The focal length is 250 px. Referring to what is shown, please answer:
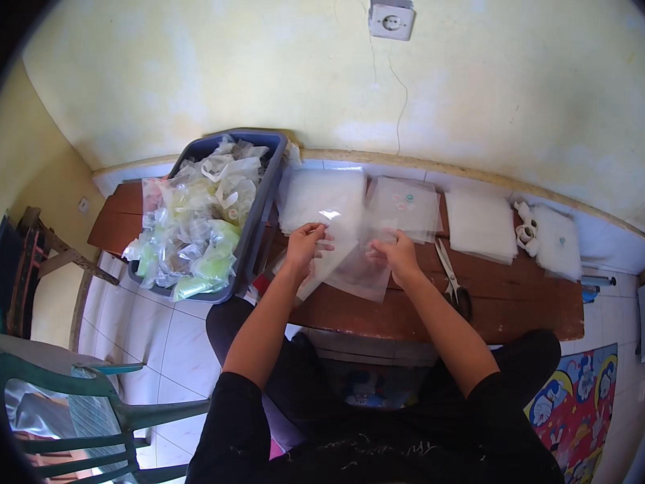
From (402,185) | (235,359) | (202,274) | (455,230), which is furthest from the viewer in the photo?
(402,185)

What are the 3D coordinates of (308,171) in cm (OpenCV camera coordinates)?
(-4.2, -21.0, 72.3)

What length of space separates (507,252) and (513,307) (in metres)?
0.15

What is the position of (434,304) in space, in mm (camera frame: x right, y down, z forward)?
(191, 107, 383)

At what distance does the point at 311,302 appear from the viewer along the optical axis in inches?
21.96

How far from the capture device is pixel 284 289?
0.43 metres

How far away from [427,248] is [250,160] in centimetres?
50.8

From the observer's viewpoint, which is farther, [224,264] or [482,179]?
[482,179]

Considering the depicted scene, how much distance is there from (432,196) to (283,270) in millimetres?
462

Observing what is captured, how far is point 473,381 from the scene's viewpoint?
292mm

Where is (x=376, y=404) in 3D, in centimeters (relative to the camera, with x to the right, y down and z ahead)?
(16.4, 52.6, 66.2)

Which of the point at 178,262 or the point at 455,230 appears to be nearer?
the point at 178,262

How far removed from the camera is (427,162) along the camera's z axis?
0.64 metres

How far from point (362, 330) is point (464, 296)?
260 mm

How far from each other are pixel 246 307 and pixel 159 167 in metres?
0.77

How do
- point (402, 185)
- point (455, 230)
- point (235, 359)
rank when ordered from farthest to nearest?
1. point (402, 185)
2. point (455, 230)
3. point (235, 359)

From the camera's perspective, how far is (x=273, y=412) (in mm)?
387

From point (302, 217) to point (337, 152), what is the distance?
220mm

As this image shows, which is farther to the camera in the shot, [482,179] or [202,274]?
[482,179]

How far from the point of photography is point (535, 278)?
0.49 metres

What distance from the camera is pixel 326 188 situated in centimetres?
69.3

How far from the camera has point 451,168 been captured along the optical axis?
635mm

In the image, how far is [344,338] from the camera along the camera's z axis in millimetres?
802
